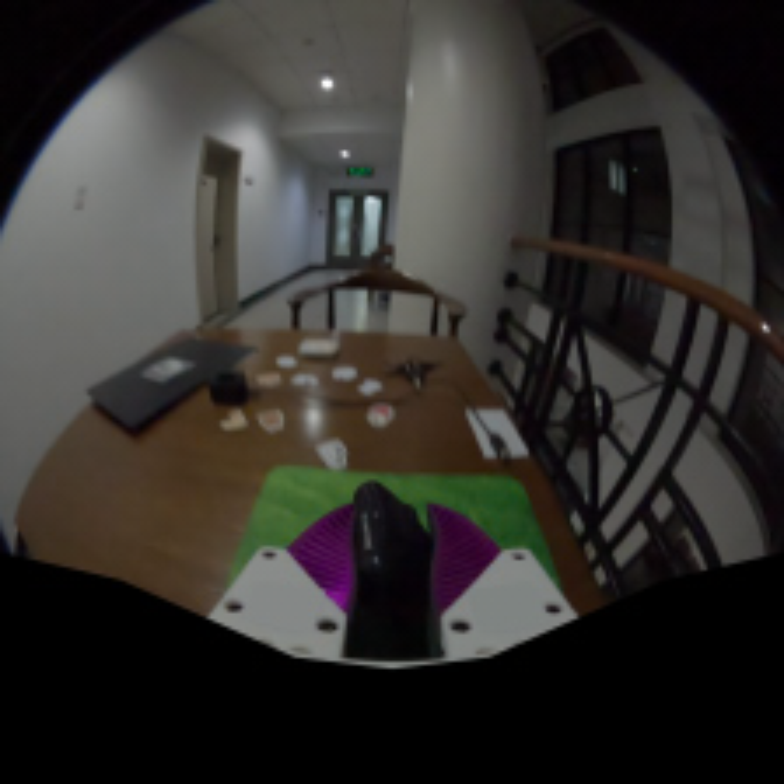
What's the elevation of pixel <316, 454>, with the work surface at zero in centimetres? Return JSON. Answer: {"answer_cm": 0.0}
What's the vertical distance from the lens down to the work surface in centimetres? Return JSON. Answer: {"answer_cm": 22.2}
